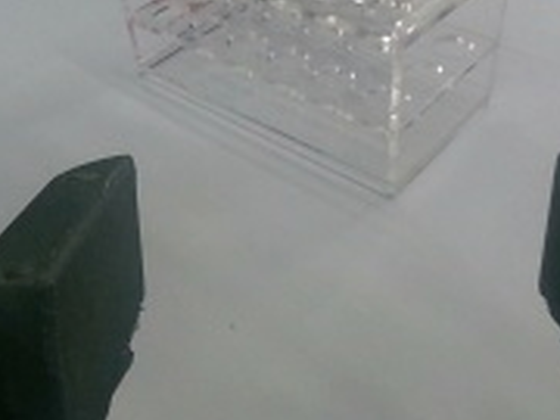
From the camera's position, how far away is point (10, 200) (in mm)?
283

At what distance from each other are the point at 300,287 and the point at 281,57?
93 millimetres

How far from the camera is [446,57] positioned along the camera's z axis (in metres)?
0.281

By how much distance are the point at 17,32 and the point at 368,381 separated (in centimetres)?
28.8

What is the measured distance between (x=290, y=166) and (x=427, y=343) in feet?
0.333

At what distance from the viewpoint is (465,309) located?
23.1 cm

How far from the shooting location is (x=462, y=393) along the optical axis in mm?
208

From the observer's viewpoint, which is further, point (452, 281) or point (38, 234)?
point (452, 281)

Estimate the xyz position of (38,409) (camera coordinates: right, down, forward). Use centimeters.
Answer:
(-2.6, 2.1, 7.3)

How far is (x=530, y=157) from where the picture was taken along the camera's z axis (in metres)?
0.283

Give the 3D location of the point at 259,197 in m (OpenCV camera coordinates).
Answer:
(-0.008, -0.005, 0.276)

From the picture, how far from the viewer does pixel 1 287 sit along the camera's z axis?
0.070 m

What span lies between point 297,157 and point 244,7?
6.6 cm

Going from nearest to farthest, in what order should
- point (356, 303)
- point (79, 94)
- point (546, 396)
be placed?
point (546, 396)
point (356, 303)
point (79, 94)

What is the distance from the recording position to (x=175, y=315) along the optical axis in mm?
236

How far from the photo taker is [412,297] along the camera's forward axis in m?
0.236

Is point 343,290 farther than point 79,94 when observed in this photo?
No
